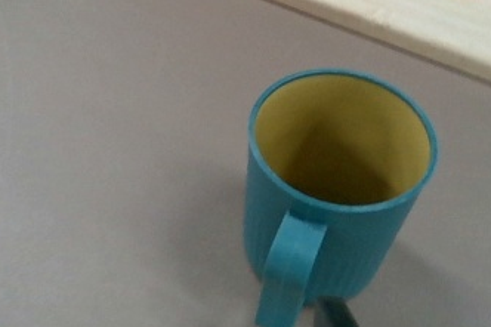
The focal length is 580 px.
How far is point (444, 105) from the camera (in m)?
0.40
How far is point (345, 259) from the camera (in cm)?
25.4
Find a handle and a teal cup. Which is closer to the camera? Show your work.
Handle: at (292, 255), depth ≈ 23.3 cm
Teal cup: at (342, 147), depth ≈ 30.7 cm
Compare the depths: 23.3 < 30.7
Closer: handle
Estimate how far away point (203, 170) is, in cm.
36.2
